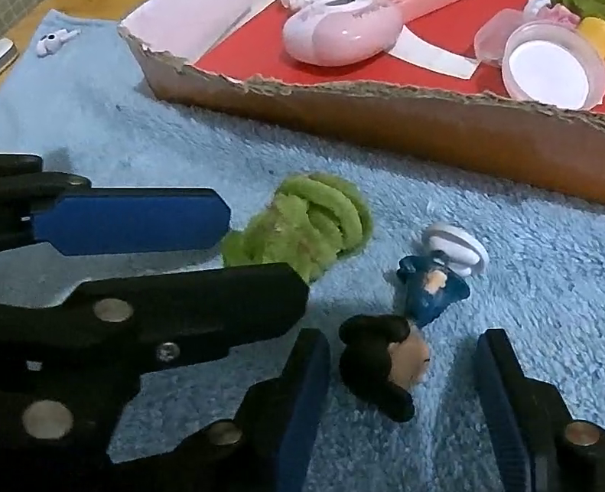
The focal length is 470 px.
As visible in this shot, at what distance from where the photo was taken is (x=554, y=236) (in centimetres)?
13.2

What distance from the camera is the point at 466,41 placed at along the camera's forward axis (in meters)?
0.192

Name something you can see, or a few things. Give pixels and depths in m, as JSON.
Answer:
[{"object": "figurine", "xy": [408, 324], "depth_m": 0.116}]

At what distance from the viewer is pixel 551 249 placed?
130mm

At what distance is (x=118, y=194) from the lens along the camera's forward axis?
129mm

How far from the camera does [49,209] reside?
118 mm

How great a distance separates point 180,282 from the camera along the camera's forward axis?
3.60 inches

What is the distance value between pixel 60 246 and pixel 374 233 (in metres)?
0.097

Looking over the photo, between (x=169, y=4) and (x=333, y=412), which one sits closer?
(x=333, y=412)

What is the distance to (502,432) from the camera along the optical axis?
83mm

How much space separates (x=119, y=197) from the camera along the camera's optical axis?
0.421 feet

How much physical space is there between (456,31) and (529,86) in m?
0.066

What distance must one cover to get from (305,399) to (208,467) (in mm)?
30

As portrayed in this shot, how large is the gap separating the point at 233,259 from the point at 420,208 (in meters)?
0.063

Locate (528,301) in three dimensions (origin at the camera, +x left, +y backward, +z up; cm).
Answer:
(-6.4, -12.4, -1.7)

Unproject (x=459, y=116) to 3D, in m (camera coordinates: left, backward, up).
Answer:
(-0.045, -0.128, 0.038)

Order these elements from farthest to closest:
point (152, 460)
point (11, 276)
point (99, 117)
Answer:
point (99, 117) > point (11, 276) > point (152, 460)

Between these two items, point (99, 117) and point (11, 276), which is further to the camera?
point (99, 117)
